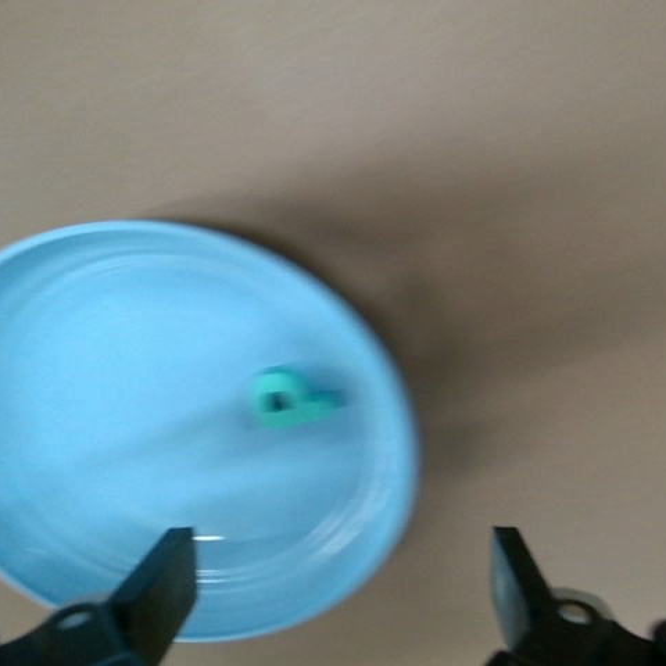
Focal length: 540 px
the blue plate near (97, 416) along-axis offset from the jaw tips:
2.5 in.
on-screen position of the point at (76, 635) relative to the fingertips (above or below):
Below.
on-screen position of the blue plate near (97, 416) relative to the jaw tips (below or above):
Above.
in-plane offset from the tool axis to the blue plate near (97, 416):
Left by 4.3 in, up by 0.9 in.
